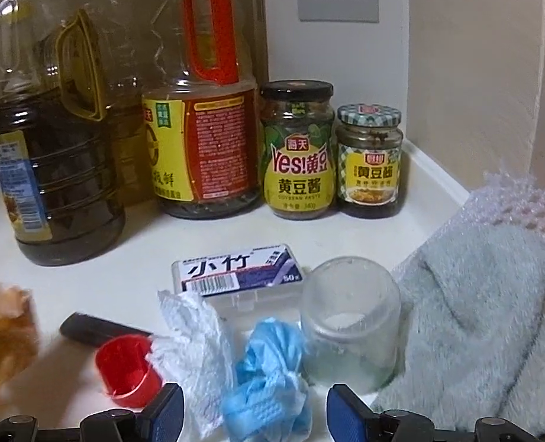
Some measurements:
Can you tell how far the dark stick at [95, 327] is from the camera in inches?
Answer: 10.6
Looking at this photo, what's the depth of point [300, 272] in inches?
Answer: 11.0
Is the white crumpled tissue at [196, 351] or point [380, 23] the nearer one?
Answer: white crumpled tissue at [196, 351]
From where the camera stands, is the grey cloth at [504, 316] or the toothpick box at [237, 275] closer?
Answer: grey cloth
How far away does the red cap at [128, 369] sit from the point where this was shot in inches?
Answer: 8.8
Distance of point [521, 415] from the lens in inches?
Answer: 4.6
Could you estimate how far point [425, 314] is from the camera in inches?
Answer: 7.7
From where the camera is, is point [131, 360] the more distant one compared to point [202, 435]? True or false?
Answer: true
